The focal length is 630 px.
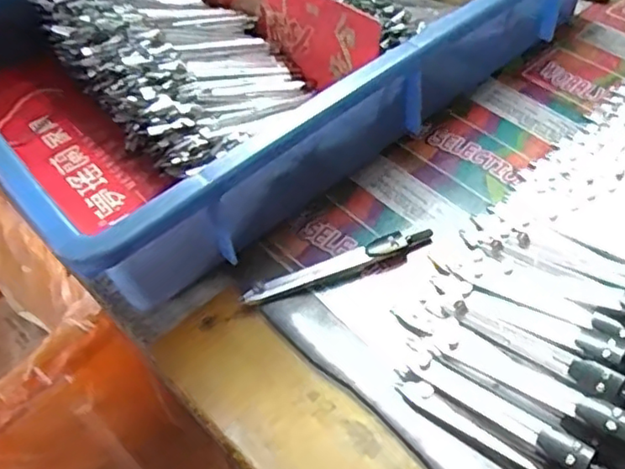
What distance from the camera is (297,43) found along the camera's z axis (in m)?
0.43

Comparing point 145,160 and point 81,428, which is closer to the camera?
point 145,160

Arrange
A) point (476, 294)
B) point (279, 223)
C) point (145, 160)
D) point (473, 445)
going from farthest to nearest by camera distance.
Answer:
point (145, 160) → point (279, 223) → point (476, 294) → point (473, 445)

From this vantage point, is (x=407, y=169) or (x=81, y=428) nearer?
(x=407, y=169)

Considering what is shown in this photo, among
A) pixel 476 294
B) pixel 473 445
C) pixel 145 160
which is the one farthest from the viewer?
pixel 145 160

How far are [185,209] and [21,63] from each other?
269 mm

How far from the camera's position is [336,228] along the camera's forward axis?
38.4 centimetres

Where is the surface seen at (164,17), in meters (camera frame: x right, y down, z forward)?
(-0.098, -0.146, 0.431)

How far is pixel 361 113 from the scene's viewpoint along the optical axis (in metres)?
0.37

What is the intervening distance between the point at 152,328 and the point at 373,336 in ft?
0.41

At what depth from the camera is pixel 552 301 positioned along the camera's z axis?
1.001ft

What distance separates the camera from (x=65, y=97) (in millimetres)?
495

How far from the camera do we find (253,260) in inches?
14.84

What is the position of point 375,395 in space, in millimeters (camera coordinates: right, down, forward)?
(31, 78, 310)

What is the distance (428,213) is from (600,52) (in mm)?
214

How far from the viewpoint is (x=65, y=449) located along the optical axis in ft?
1.76

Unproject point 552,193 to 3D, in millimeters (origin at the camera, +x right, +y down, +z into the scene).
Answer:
(142, -24, 359)

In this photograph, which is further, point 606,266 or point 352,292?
point 352,292

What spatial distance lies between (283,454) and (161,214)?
12.4 cm

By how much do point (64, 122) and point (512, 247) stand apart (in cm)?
33.2

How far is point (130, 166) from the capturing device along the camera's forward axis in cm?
43.8

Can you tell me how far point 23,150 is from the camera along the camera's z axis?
1.489ft

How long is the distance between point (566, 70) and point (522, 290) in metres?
0.22
